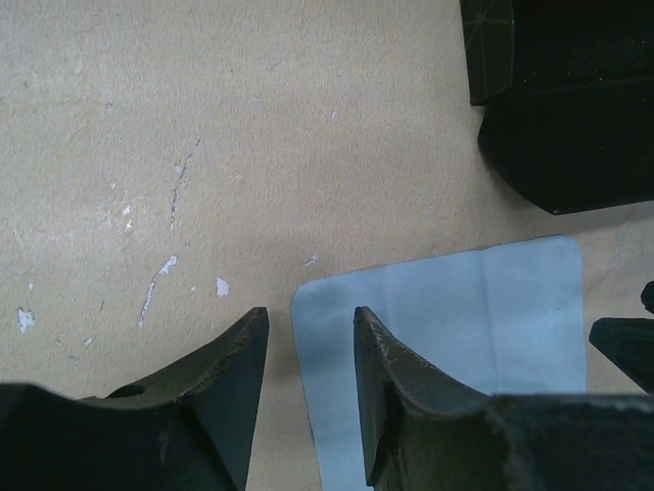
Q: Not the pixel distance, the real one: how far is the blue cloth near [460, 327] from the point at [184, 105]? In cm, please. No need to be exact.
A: Close to 15 centimetres.
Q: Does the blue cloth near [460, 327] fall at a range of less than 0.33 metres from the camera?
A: Yes.
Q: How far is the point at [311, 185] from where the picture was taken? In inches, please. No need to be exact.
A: The camera is 6 inches from the point at [311, 185].
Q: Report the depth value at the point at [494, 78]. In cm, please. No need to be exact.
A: The depth is 15 centimetres.
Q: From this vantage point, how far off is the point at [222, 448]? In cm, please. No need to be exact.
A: 8 centimetres or so.
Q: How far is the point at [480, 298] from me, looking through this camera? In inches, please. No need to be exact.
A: It's 7 inches away.
